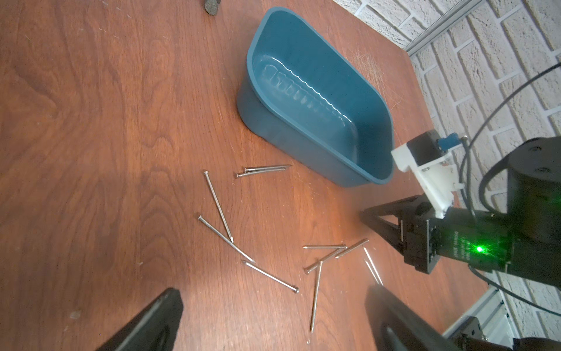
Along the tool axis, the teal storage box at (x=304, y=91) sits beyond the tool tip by 0.292 meters.
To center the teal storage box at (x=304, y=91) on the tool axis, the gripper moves 0.046 meters to the right and 0.062 meters up.
